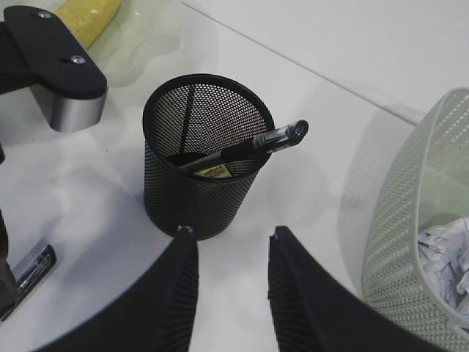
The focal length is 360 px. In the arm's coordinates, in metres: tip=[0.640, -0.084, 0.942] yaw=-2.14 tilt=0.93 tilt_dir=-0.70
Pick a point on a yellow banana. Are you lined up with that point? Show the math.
Yellow banana: at (89, 15)
Spot straight below the gripper: (189, 302)
Offset right in the picture ~ -0.109 m
Offset up in the picture ~ 0.256 m
Picture right, in the arm's axes = (cos(yaw), sin(yaw)) = (cos(-2.14), sin(-2.14)) = (-0.539, -0.842)
Picture up, in the arm's axes = (-sin(yaw), cos(yaw)) = (0.842, -0.539)
Move = offset right * picture right + offset up * picture up = -0.109 * (-0.539, -0.842) + 0.256 * (0.842, -0.539) = (0.274, -0.046) m
Target = tip + move = (0.640, -0.084) + (0.274, -0.046) = (0.914, -0.130) m
Length of the move = sqrt(0.274**2 + (-0.046)**2) = 0.278 m
Lined up (within 0.02 m)? 0.278 >= 0.02, so no
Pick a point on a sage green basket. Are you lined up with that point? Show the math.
Sage green basket: at (410, 243)
Spot straight below the gripper: (189, 302)
Offset right in the picture ~ 0.127 m
Offset up in the picture ~ 0.026 m
Picture right, in the arm's axes = (cos(yaw), sin(yaw)) = (cos(-2.14), sin(-2.14)) = (-0.539, -0.842)
Picture up, in the arm's axes = (-sin(yaw), cos(yaw)) = (0.842, -0.539)
Move = offset right * picture right + offset up * picture up = 0.127 * (-0.539, -0.842) + 0.026 * (0.842, -0.539) = (-0.047, -0.121) m
Target = tip + move = (0.640, -0.084) + (-0.047, -0.121) = (0.593, -0.205) m
Length of the move = sqrt((-0.047)**2 + (-0.121)**2) = 0.130 m
Lined up (within 0.02 m)? 0.130 >= 0.02, so no
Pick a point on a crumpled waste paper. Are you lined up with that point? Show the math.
Crumpled waste paper: at (447, 253)
Spot straight below the gripper: (189, 302)
Offset right in the picture ~ 0.203 m
Offset up in the picture ~ 0.036 m
Picture right, in the arm's axes = (cos(yaw), sin(yaw)) = (cos(-2.14), sin(-2.14)) = (-0.539, -0.842)
Picture up, in the arm's axes = (-sin(yaw), cos(yaw)) = (0.842, -0.539)
Move = offset right * picture right + offset up * picture up = 0.203 * (-0.539, -0.842) + 0.036 * (0.842, -0.539) = (-0.079, -0.190) m
Target = tip + move = (0.640, -0.084) + (-0.079, -0.190) = (0.561, -0.274) m
Length of the move = sqrt((-0.079)**2 + (-0.190)**2) = 0.206 m
Lined up (within 0.02 m)? 0.206 >= 0.02, so no
